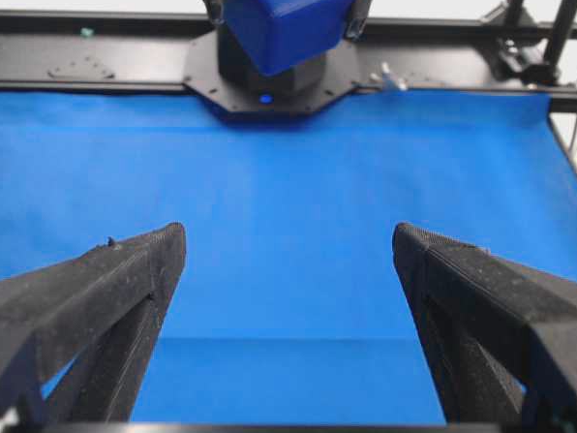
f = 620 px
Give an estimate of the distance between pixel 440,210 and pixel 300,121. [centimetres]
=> 17.0 cm
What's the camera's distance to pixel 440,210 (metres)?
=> 0.544 m
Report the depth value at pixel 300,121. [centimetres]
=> 62.2 cm
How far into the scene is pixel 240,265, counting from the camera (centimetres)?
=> 48.7 cm
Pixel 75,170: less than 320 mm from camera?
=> no
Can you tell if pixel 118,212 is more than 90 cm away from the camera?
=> no
